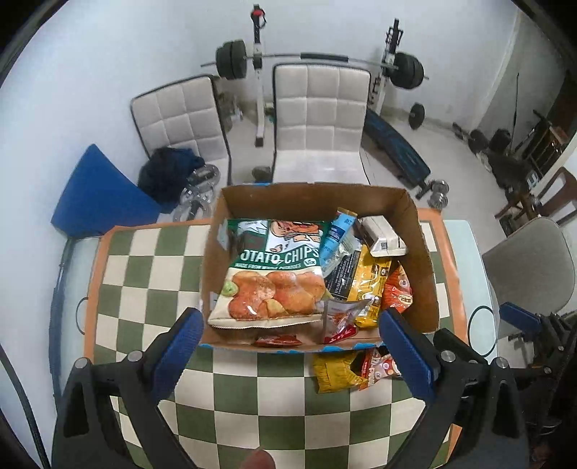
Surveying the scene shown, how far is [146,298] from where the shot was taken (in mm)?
370

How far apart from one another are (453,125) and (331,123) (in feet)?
7.027

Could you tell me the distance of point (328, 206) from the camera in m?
0.391

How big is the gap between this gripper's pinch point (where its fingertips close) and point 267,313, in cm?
16.4

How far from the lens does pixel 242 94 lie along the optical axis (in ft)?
5.343

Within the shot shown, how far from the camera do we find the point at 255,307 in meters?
0.281

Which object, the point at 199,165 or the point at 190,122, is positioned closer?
the point at 190,122

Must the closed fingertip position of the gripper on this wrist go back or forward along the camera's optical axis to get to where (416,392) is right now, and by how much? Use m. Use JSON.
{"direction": "back", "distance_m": 0.067}

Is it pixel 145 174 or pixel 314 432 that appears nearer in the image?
pixel 314 432

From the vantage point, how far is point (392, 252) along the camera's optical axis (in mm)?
336

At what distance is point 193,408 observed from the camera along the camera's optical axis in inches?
11.13

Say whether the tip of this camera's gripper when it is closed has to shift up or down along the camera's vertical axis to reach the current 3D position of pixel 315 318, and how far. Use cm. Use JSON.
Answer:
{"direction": "down", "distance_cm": 6.7}

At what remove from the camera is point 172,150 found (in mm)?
821

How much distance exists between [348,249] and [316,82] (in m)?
0.703

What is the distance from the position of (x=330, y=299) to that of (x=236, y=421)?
0.891 feet

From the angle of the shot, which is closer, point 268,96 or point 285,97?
point 285,97

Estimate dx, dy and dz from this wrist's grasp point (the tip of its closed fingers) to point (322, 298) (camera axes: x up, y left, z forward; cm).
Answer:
(-3.4, -4.2, 14.4)

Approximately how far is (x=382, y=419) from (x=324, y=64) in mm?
1073

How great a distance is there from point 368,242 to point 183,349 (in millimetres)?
341

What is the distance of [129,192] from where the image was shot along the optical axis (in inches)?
24.73

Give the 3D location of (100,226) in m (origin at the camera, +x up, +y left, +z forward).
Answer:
(0.056, 0.600, 0.507)

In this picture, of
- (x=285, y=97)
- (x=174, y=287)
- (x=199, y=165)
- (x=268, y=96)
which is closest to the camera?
(x=174, y=287)

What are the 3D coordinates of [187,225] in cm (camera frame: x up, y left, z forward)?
(4.0, 22.1, 44.2)

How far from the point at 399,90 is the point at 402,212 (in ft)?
6.700

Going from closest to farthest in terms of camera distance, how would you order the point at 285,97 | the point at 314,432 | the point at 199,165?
1. the point at 314,432
2. the point at 285,97
3. the point at 199,165

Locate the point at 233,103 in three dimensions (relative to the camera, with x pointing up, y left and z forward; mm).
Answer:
(1226, 496, 1600)

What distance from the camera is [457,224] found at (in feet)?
1.465
